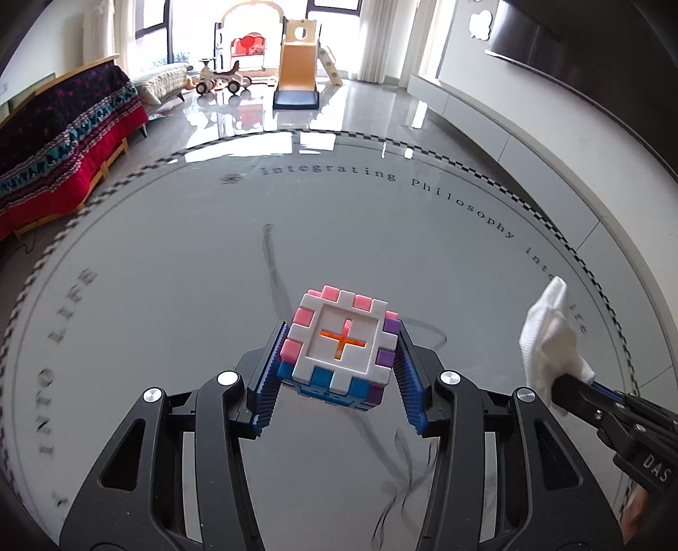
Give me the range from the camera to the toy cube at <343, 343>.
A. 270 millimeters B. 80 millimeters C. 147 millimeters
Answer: B
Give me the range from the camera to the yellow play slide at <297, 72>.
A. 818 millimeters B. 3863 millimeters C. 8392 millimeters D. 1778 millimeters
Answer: D
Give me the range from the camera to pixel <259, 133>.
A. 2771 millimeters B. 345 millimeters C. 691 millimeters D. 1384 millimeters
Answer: B
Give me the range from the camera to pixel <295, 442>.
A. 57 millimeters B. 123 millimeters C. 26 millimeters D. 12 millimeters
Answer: B
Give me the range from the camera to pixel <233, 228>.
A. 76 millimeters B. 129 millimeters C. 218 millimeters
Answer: C
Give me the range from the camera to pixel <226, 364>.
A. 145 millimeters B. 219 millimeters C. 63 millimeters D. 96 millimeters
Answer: A
